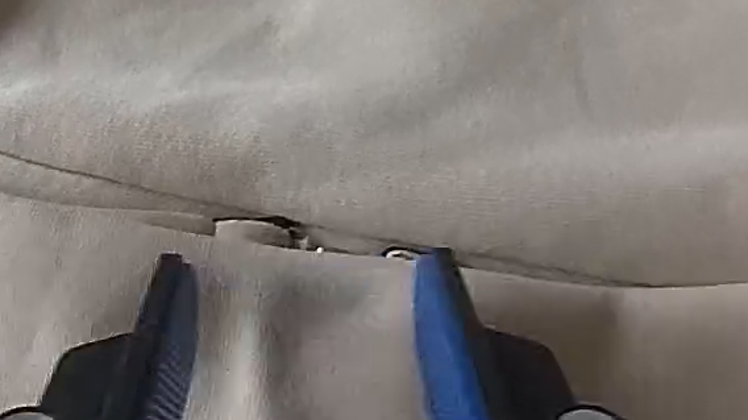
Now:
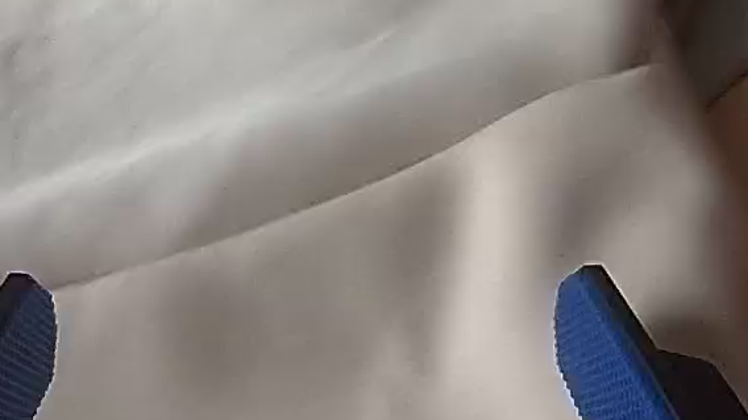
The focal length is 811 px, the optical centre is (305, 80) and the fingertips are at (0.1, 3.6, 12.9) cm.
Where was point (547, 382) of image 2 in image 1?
out of view
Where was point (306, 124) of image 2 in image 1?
out of view
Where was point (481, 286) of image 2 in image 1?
out of view
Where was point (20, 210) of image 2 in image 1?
[605, 166]
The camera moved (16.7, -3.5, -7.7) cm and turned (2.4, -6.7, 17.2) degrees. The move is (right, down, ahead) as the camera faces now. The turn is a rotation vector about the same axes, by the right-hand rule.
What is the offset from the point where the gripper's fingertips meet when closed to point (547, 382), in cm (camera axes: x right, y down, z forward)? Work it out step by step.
Same point in image 1: out of view, so can't triangulate
Depth ~ 13.9 cm
Right of the camera ~ 4.5 cm
Down from the camera ~ 5.6 cm
Offset = (right, down, depth) - fingertips = (4.5, 5.6, 13.9) - (0.1, 3.6, 12.9) = (4.4, 2.0, 1.0) cm
Between the fingers? no
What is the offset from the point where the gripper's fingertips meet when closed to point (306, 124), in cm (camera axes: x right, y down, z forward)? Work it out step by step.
Same point in image 1: out of view, so can't triangulate
Depth ~ 19.1 cm
Right of the camera = (x - centre x) * depth / focal length = (306 - 305) * 19.1 / 811 = 0.0 cm
Down from the camera = (y - centre y) * depth / focal length = (124 - 80) * 19.1 / 811 = 1.0 cm
Offset = (right, down, depth) - fingertips = (0.0, 1.0, 19.1) - (0.1, 3.6, 12.9) = (-0.1, -2.6, 6.2) cm
Between the fingers? no
